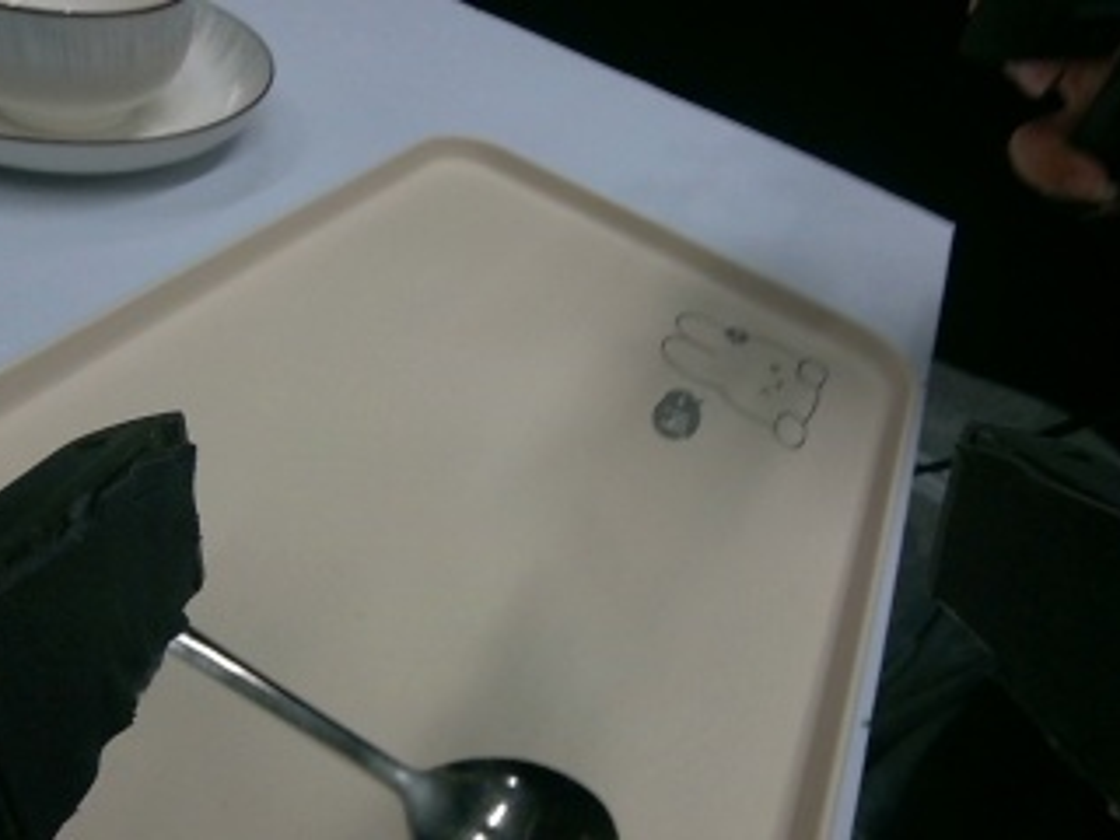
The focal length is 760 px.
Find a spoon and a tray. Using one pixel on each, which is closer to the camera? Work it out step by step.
Spoon: at (481, 796), depth ≈ 18.7 cm
Tray: at (547, 432), depth ≈ 28.1 cm
Comparison: 18.7 < 28.1
Answer: spoon
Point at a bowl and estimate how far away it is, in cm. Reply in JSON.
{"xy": [68, 61], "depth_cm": 28.5}
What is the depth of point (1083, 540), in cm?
6.9
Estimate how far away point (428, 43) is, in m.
0.513
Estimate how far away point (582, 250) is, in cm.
37.3
